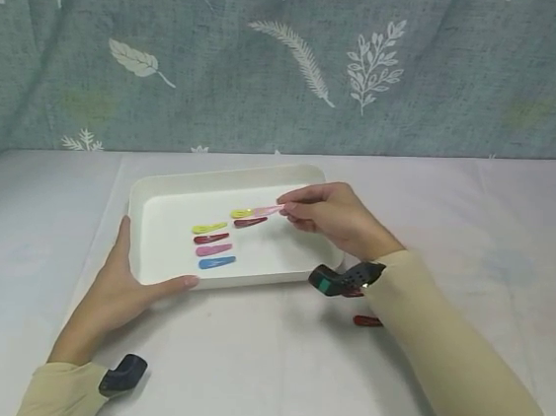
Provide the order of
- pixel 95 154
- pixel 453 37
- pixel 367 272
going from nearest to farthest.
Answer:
pixel 367 272 → pixel 453 37 → pixel 95 154

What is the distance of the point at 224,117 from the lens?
0.70 m

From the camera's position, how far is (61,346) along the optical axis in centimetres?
48.1

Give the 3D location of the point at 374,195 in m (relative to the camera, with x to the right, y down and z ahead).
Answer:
(0.134, -0.019, 0.669)

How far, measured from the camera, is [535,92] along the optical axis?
0.64 meters

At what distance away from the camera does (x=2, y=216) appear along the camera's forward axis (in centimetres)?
67.9

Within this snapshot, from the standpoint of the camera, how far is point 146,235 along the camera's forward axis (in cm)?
65.0

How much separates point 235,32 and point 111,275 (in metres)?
0.35

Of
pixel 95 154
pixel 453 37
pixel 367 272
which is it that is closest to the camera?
pixel 367 272

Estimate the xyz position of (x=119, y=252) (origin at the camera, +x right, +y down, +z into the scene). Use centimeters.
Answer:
(-19.0, 5.8, 57.3)

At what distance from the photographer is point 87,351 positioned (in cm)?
48.8

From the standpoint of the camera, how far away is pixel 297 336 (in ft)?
1.86

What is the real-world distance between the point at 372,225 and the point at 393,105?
0.815 ft

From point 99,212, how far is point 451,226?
490 millimetres

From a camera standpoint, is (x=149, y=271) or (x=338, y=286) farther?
(x=149, y=271)

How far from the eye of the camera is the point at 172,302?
0.59 meters

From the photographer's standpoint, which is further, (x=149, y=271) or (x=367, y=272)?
(x=149, y=271)

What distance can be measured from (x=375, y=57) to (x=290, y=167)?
20.4 centimetres

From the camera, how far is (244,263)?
611 mm

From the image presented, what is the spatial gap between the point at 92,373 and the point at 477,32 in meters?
0.60

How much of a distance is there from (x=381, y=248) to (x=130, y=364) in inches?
11.59

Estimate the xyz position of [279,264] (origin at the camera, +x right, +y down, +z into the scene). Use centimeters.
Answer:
(0.2, 7.8, 60.6)
